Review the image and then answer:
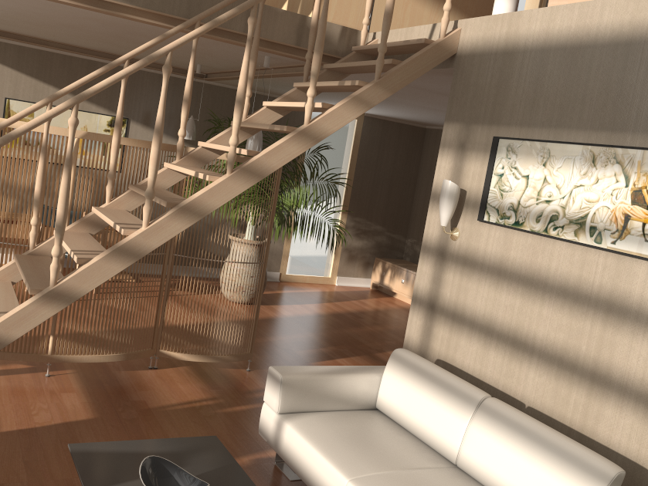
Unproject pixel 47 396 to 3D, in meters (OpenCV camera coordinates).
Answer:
(-1.71, 0.95, 4.19)

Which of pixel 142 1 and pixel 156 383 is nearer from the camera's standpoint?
pixel 142 1

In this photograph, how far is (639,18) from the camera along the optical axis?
318 cm

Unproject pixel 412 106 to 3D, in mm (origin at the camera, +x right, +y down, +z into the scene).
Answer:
(928, -1435, 7178)

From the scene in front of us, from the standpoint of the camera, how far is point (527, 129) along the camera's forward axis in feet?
12.2

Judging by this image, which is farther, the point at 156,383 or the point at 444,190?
the point at 156,383

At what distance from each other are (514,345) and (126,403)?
7.83 ft

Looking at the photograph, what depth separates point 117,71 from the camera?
25.0ft

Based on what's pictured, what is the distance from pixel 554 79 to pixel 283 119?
5.47 metres

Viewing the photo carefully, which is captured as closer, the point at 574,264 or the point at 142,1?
the point at 574,264

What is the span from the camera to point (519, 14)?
12.6ft

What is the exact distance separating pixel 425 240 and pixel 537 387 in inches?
48.1

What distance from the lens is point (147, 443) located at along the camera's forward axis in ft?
10.3

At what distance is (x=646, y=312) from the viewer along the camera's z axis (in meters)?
3.04

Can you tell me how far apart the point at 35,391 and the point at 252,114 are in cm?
229

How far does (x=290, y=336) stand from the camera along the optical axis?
651 centimetres

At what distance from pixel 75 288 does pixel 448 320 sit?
2140mm

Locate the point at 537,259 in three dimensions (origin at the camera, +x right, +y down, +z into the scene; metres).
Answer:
(1.10, 0.09, 3.60)

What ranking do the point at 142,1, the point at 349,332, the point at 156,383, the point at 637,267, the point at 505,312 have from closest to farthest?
the point at 637,267 → the point at 505,312 → the point at 142,1 → the point at 156,383 → the point at 349,332

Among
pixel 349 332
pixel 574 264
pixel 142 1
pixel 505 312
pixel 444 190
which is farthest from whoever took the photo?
pixel 349 332

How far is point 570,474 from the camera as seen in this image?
2.77 m

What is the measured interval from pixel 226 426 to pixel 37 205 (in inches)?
70.2

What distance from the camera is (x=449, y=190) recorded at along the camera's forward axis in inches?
158
